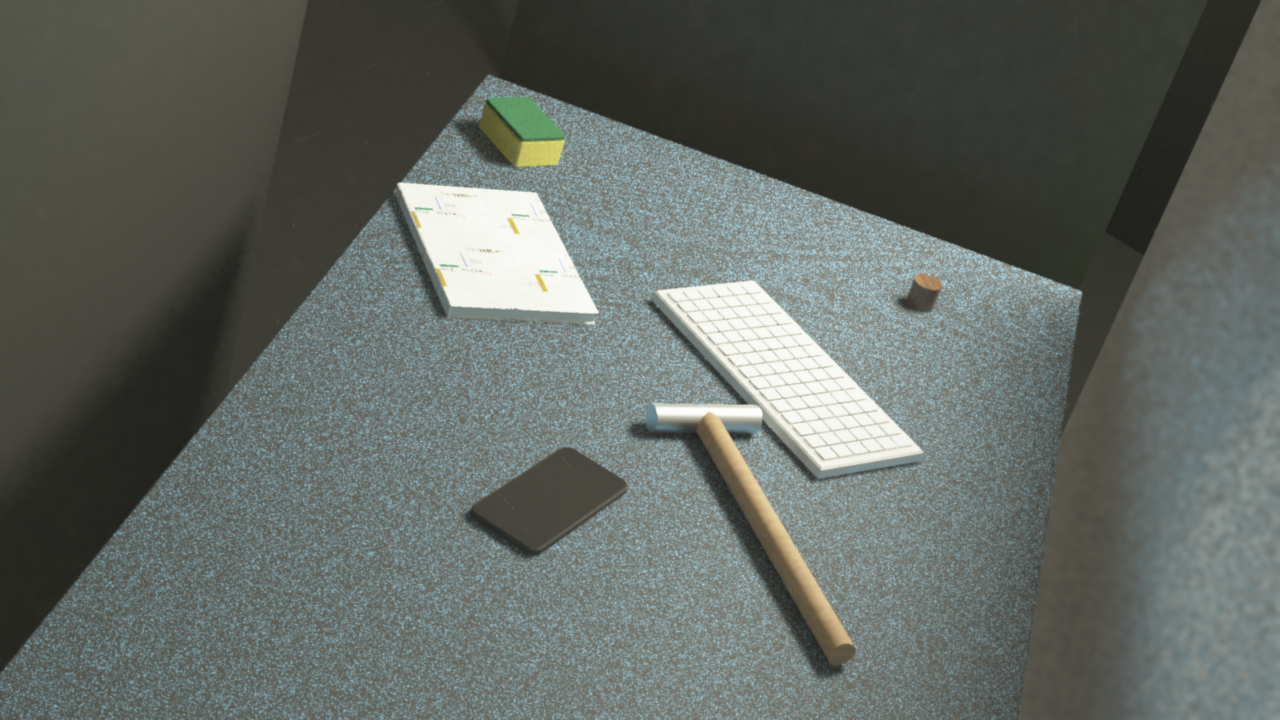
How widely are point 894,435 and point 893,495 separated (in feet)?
0.27

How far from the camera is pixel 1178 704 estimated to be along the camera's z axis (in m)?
1.53

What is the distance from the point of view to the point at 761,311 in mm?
2288

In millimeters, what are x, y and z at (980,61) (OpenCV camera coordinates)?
(397, -348, 2590)

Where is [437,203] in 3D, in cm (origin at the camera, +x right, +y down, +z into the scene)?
(-21.0, -16.2, 229.8)

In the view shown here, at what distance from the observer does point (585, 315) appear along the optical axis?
2203 millimetres

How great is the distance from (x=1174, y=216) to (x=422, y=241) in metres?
0.82

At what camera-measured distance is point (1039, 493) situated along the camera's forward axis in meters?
2.17

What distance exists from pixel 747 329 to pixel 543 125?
0.37 meters

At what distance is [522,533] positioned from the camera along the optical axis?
1.88 meters

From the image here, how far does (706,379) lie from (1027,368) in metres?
0.40

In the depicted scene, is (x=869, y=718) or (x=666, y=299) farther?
(x=666, y=299)

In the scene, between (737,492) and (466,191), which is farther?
(466,191)

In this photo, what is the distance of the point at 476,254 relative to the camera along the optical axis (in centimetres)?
223.4

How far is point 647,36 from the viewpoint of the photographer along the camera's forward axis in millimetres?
2675

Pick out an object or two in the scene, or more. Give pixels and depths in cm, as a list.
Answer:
- book (494, 255): 224.2 cm
- keyboard (787, 379): 219.1 cm

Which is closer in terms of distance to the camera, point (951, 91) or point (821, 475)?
point (821, 475)

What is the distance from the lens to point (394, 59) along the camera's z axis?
4637mm
